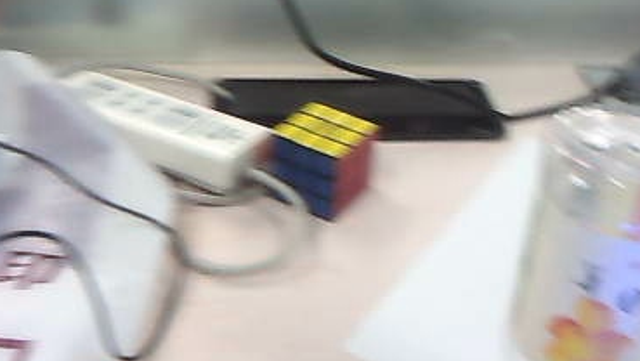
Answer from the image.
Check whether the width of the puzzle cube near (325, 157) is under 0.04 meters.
No
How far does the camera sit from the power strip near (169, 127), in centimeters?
59
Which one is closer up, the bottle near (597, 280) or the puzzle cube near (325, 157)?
bottle
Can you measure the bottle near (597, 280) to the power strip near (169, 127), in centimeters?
37
